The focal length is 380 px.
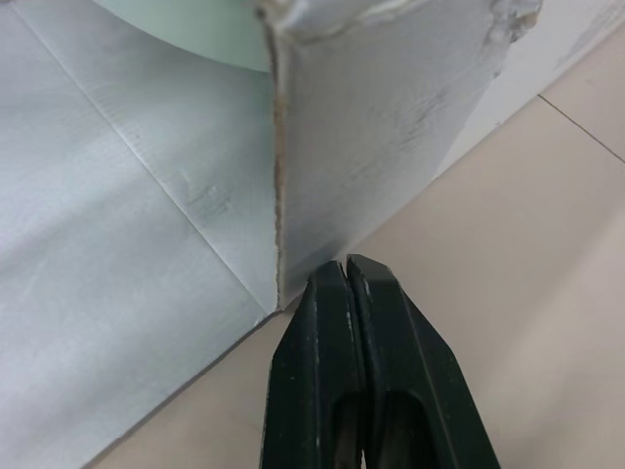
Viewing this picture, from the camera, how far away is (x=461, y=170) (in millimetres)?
136

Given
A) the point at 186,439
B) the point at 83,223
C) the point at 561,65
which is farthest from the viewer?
the point at 561,65

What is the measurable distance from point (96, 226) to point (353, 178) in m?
0.085

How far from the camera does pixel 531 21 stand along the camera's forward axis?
0.240 feet

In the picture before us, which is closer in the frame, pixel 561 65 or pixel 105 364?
pixel 105 364

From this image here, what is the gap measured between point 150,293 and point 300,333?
0.059 metres

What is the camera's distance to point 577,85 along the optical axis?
168 mm

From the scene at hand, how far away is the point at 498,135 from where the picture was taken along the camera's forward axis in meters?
0.146

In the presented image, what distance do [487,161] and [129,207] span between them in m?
0.124

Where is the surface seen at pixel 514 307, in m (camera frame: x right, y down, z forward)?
(0.062, 0.023, 0.119)

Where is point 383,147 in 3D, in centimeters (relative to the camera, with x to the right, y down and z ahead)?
(1.2, -1.6, 6.9)

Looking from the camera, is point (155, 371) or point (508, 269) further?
point (508, 269)

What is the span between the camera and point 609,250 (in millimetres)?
134

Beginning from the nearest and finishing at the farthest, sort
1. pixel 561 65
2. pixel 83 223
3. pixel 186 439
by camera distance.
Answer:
pixel 186 439 < pixel 83 223 < pixel 561 65

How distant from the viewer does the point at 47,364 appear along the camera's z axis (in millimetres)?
97

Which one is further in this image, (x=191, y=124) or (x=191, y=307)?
(x=191, y=124)

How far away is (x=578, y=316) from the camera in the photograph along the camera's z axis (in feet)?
0.397

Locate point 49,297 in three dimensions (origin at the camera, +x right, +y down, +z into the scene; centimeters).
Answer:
(-7.2, 1.7, 10.4)

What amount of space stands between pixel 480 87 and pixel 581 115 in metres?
0.118

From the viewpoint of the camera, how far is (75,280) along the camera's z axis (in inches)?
4.21

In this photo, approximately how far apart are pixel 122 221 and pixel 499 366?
0.393ft

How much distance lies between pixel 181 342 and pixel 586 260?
134 millimetres

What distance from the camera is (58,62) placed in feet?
0.456
